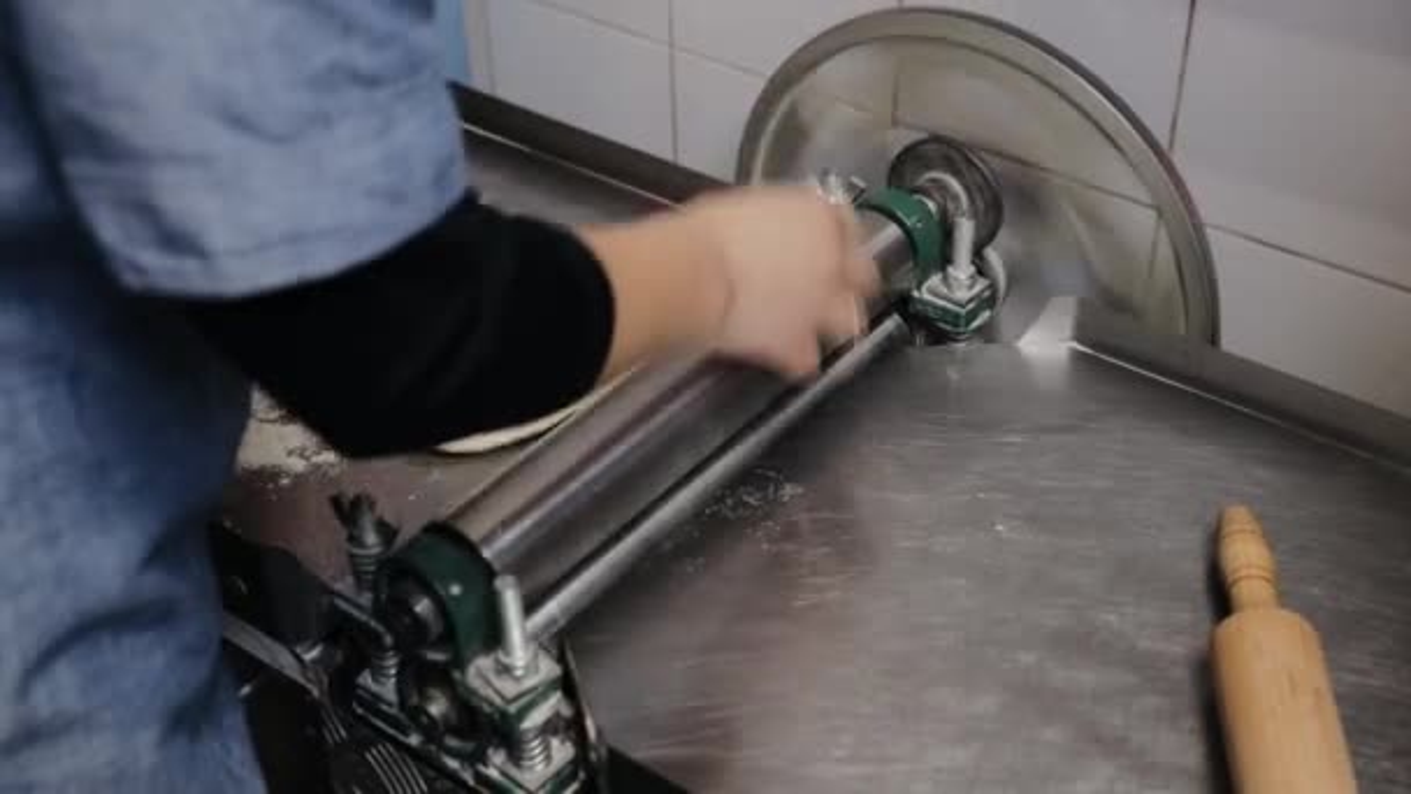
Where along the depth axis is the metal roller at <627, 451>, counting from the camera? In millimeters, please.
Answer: I'd estimate 1542 mm.
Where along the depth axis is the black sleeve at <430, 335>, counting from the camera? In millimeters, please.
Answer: I'd estimate 1223 mm.
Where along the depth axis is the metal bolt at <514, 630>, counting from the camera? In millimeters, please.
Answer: I'd estimate 1417 mm.
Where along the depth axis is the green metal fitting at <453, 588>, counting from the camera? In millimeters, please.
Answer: I'd estimate 1433 mm.
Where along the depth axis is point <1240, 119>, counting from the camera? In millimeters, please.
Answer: I'd estimate 1791 mm.
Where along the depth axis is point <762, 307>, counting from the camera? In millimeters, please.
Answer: I'd estimate 1413 mm.
